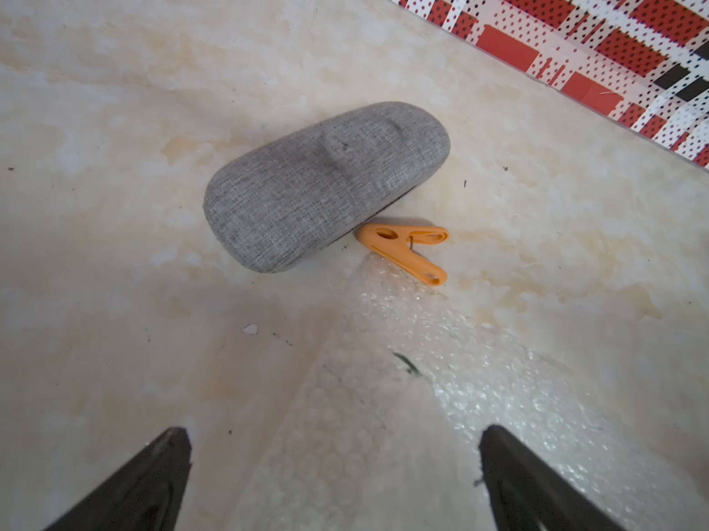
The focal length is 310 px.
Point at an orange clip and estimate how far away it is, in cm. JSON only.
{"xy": [387, 240], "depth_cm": 18.5}
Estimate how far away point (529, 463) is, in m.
0.076
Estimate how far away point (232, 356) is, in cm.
15.0
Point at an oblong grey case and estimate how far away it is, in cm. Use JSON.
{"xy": [308, 186], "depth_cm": 15.1}
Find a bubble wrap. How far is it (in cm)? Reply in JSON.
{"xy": [369, 472], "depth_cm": 14.8}
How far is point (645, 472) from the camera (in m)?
0.187
